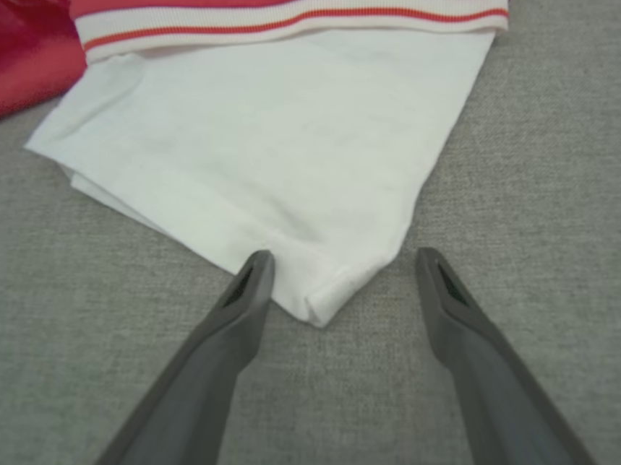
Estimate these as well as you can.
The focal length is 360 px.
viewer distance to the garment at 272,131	121mm.
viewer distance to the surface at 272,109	124mm.
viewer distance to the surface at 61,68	151mm.
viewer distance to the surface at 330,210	106mm.
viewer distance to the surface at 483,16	124mm.
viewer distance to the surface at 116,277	114mm.
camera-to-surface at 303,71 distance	129mm.
